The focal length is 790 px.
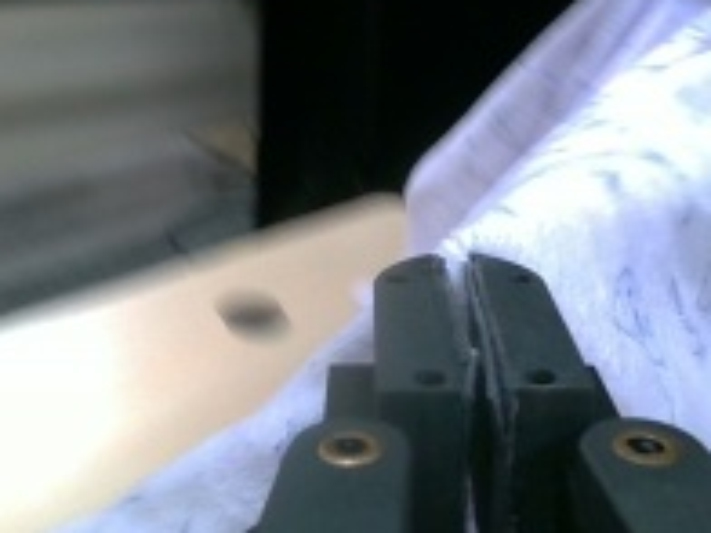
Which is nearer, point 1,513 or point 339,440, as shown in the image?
point 339,440

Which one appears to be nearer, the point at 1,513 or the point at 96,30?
the point at 1,513

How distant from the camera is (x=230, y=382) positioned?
0.526 m

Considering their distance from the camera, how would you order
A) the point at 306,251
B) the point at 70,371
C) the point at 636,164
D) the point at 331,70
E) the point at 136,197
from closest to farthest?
the point at 636,164 < the point at 70,371 < the point at 306,251 < the point at 331,70 < the point at 136,197

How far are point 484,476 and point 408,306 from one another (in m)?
0.023

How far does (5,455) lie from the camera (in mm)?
447

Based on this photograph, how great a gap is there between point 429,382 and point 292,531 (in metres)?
0.027

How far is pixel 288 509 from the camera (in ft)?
0.208

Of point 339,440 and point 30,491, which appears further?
point 30,491

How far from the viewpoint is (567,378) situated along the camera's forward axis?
7.9 cm

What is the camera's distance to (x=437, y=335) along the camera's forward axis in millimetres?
91

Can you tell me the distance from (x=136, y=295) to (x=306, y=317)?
0.129 m

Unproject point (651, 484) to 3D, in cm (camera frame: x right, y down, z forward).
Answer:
(2.5, 1.8, 6.5)

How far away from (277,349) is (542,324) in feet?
1.582

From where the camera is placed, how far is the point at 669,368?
0.148 metres

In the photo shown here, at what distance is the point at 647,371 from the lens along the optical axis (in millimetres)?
144

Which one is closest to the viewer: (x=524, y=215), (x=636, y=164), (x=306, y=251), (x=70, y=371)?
(x=524, y=215)

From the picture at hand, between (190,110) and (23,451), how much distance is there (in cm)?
158.5

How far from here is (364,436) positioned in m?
0.073

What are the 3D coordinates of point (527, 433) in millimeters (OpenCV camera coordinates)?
(17, 17, 78)

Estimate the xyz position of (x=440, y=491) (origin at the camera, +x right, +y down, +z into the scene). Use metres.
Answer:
(0.009, 0.023, 0.080)

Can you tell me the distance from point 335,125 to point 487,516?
153.6 centimetres

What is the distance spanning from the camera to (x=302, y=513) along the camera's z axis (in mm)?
63
